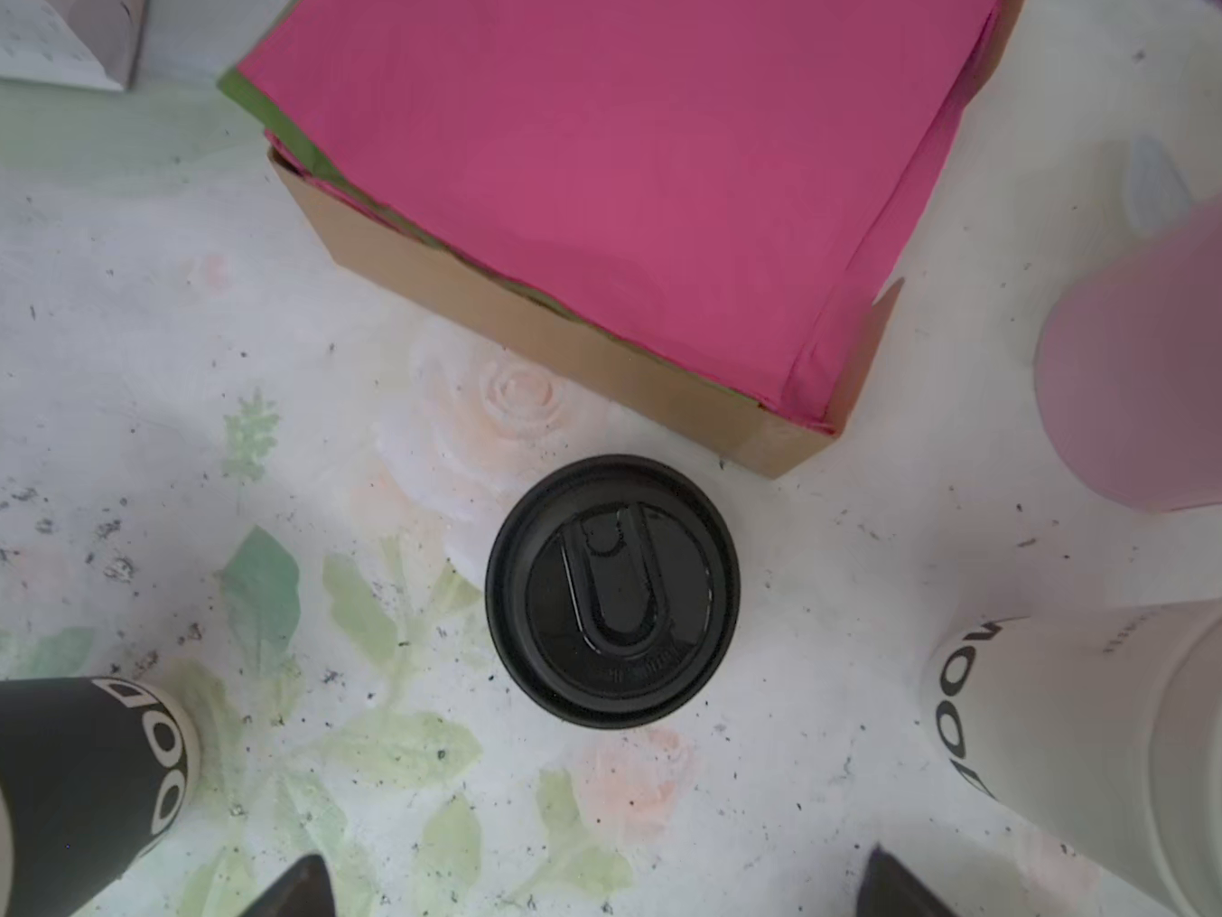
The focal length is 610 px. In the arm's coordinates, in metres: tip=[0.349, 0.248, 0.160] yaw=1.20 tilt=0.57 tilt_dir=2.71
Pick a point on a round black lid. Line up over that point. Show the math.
Round black lid: at (613, 592)
Going straight down, the gripper lands at: (585, 726)
Offset right in the picture ≈ 0.009 m
Offset up in the picture ≈ 0.043 m
Picture right, in the arm's axes = (cos(yaw), sin(yaw)) = (cos(1.20), sin(1.20)) = (0.362, 0.932)
Picture up, in the arm's axes = (-sin(yaw), cos(yaw)) = (-0.932, 0.362)
Move = offset right * picture right + offset up * picture up = 0.009 * (0.362, 0.932) + 0.043 * (-0.932, 0.362) = (-0.037, 0.024) m
Target = tip + move = (0.349, 0.248) + (-0.037, 0.024) = (0.312, 0.272) m
Distance to move = sqrt((-0.037)^2 + 0.024^2) = 0.044 m
Lined up already (within 0.02 m)? 0.044 >= 0.02, so no
